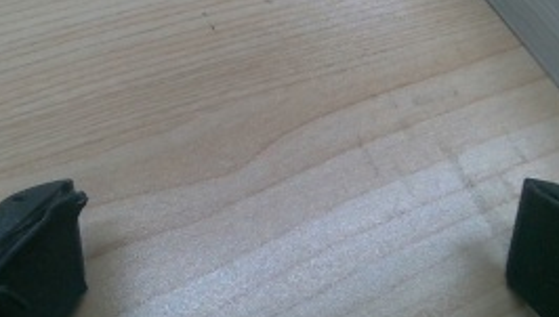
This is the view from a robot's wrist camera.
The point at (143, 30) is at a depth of 0.129 meters.
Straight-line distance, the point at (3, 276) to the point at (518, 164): 0.111 meters.
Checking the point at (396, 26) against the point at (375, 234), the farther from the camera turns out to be the point at (396, 26).
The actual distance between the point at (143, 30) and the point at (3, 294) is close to 0.088 meters.
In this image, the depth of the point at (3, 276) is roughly 0.061 meters.
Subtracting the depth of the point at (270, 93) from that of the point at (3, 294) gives -0.060 meters.
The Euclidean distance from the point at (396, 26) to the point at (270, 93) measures 0.043 meters.
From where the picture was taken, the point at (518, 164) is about 0.114 meters away.
